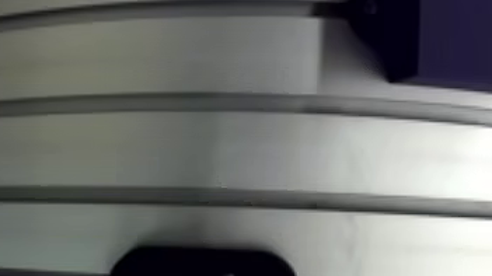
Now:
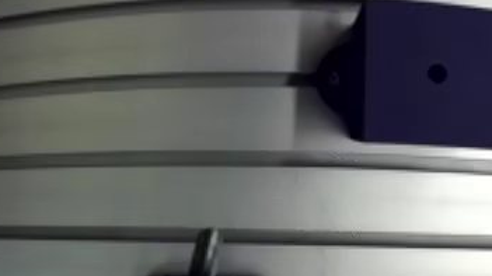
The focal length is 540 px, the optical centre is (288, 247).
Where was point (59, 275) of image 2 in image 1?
[31, 245]
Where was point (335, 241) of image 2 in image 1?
[367, 207]
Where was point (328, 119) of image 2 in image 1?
[361, 58]
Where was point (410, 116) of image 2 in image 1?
[474, 47]
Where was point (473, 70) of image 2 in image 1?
out of view
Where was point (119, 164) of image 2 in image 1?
[104, 110]
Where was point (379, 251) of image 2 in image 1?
[418, 220]
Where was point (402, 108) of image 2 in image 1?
[466, 36]
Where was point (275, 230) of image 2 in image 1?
[293, 192]
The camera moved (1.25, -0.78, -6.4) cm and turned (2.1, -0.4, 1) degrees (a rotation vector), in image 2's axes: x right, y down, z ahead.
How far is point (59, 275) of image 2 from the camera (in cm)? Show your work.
Same point in image 1: (31, 245)
Lens distortion: too large to triangulate
Depth: about 35.5 cm
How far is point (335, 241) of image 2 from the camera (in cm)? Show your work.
Same point in image 1: (367, 207)
Lens distortion: small
With the camera's turn undone = (367, 207) rotated by (-2.1, 0.4, -1) degrees = (370, 225)
Parallax in x = 370 - 335 = 35 px
Pixels from centre = 370 - 288 = 82 px
Depth = (focal length * move right - pixels from centre * move ahead) / parallax = (540 * 1.25 - 82 * (-6.4)) / 35 = (675 - (-524.8)) / 35 = 1199.8 / 35 = 34.3 cm
